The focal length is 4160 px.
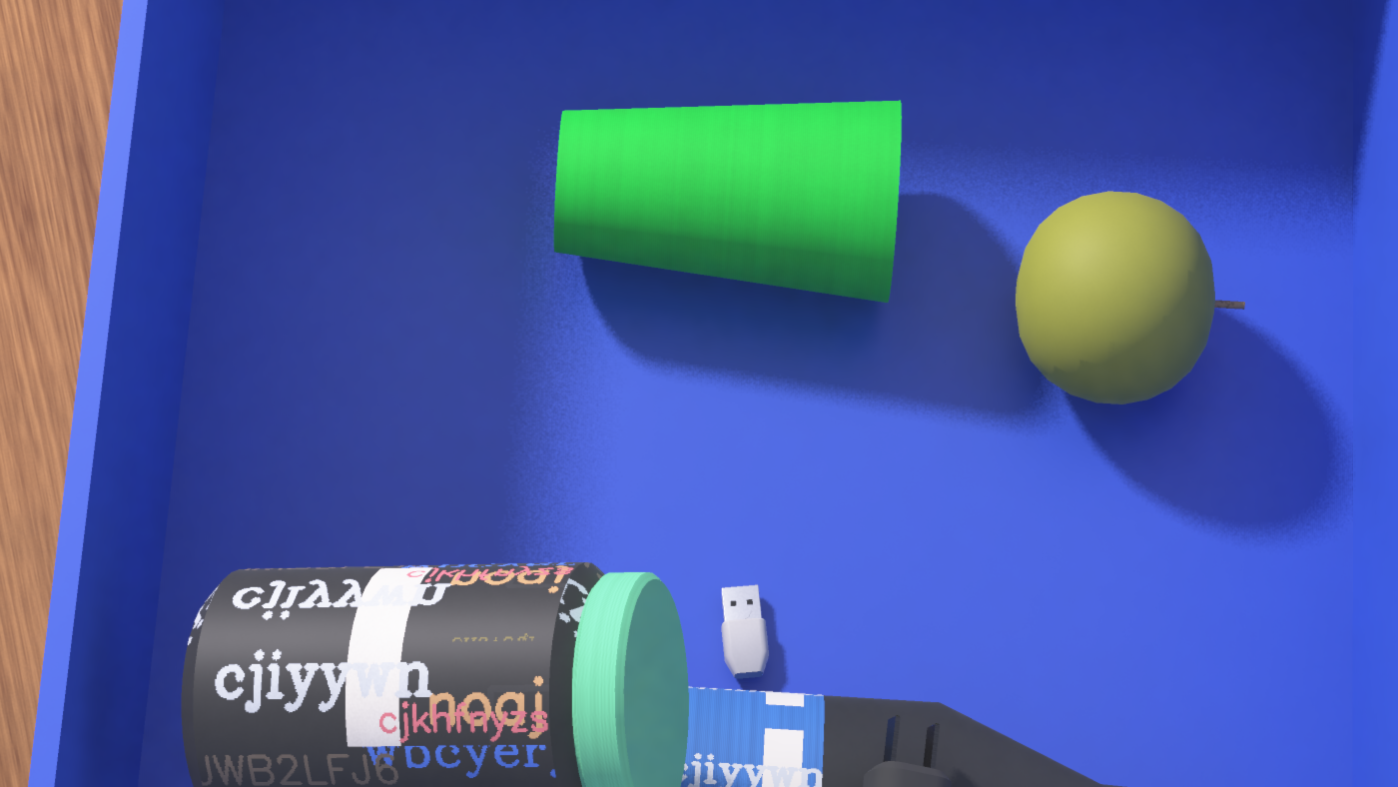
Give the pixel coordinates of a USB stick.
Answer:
(744, 631)

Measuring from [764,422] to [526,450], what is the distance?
79 millimetres

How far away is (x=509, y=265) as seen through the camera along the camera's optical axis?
1.39m

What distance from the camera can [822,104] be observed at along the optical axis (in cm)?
135.4

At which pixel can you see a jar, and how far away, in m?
(436, 678), 1.157 m

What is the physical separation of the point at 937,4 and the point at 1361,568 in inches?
9.73

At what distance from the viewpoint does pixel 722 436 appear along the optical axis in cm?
136.5

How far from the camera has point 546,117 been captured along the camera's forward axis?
140.6 cm

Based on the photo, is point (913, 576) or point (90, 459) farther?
point (913, 576)

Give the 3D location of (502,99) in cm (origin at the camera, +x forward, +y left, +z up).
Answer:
(140.8, 6.6, 10.0)

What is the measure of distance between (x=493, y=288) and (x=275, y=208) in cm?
7.9

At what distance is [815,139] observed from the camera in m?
1.34

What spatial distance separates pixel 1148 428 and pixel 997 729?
116mm

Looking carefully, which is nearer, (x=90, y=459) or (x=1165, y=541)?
(x=90, y=459)

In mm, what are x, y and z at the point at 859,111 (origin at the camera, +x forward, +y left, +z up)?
(1345, -52, 91)

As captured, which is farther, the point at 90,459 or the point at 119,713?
the point at 119,713

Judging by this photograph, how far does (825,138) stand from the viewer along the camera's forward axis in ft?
4.38

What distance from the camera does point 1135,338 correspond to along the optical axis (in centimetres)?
131.7

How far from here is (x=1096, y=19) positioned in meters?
1.42
